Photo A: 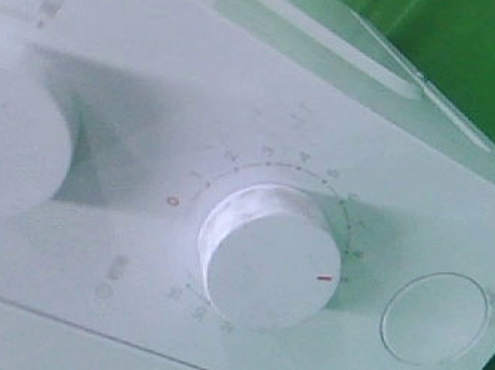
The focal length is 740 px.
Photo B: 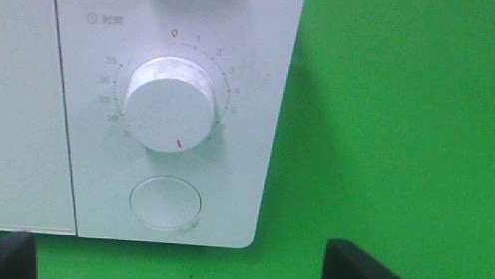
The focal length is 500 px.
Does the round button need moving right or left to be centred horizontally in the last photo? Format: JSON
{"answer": "right"}
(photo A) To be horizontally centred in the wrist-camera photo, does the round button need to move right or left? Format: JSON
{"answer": "left"}
